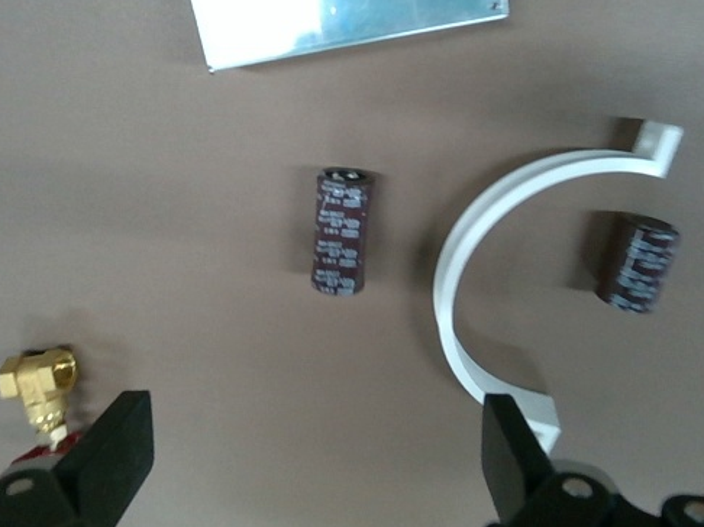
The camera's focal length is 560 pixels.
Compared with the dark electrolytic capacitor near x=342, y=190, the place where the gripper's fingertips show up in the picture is lower.
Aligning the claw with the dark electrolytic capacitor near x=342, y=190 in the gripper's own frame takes 5 mm to the right and 63 mm up.
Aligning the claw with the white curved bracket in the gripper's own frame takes 155 mm to the right and 80 mm up.
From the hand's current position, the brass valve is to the left.
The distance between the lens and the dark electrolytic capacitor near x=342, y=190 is 273 mm.
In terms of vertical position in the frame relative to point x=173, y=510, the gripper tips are further up.
